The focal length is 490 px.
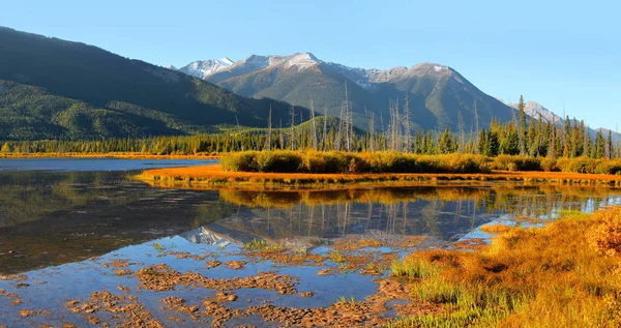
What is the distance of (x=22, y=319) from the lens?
36.3 feet

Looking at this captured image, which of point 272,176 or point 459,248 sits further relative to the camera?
point 272,176

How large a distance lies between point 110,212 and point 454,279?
2188 centimetres

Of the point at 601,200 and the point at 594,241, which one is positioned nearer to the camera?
the point at 594,241

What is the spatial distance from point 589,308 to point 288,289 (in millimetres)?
7304

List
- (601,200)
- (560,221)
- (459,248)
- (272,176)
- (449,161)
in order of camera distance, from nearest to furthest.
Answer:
(459,248)
(560,221)
(601,200)
(272,176)
(449,161)

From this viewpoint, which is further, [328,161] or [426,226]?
[328,161]

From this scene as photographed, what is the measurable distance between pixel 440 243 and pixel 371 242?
292 cm

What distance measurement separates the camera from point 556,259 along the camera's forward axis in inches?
604

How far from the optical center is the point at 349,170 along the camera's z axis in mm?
63344

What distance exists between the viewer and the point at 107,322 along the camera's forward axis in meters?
10.9

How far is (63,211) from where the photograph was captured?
28750 millimetres

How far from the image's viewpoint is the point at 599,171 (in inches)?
2896

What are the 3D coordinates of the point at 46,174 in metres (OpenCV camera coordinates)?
(-34.59, 1.35, 64.62)

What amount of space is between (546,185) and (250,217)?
42.7m

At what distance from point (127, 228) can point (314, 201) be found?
15.8m

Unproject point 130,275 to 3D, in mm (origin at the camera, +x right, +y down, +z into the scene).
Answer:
(-5430, 3380, 14938)

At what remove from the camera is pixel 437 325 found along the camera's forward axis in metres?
10.2

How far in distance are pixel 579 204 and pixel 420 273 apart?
89.0 ft

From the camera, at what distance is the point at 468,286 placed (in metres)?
12.8

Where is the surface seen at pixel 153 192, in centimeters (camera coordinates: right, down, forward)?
(-1300, 240, 4097)

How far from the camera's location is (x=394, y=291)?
533 inches

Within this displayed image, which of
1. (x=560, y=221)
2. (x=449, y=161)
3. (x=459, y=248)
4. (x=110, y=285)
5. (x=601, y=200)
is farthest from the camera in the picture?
(x=449, y=161)
